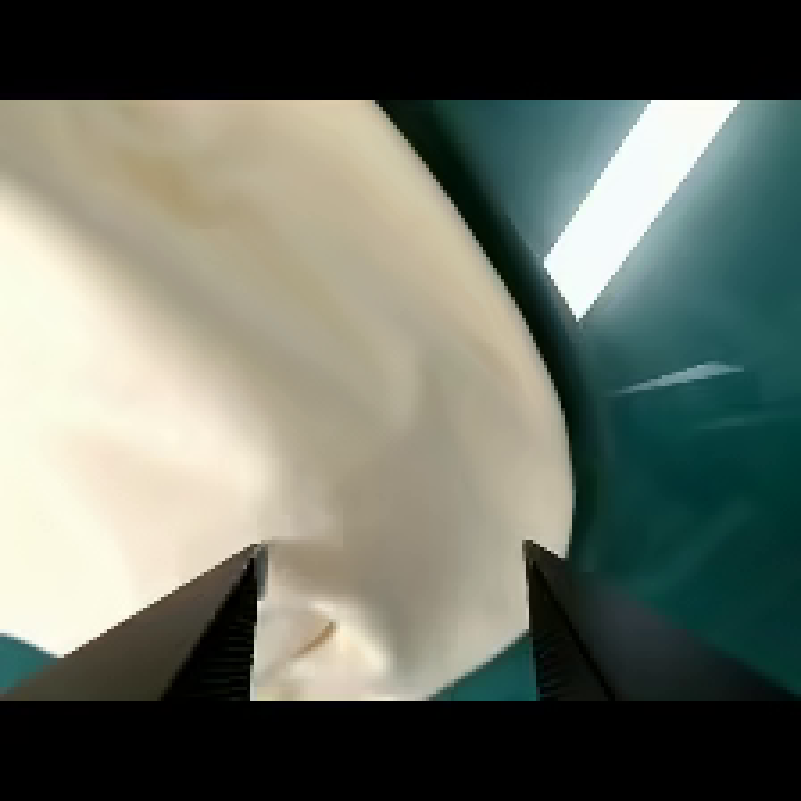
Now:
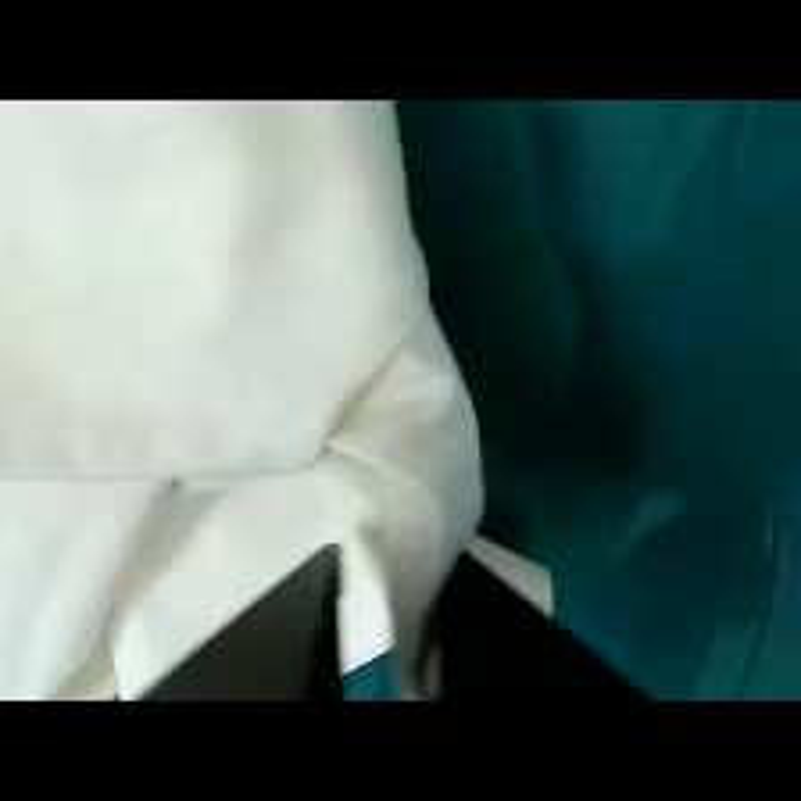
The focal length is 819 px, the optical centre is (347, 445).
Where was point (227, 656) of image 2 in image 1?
on the gripper
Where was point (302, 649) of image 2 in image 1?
on the gripper
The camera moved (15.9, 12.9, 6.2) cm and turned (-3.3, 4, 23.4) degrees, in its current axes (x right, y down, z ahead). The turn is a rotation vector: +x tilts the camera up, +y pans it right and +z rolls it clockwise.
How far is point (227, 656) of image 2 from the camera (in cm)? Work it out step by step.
Same point in image 1: it moves with the camera, so can't triangulate
Estimated depth ≈ 11.5 cm
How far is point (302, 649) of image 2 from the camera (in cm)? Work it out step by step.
Same point in image 1: it moves with the camera, so can't triangulate
Estimated depth ≈ 12.0 cm
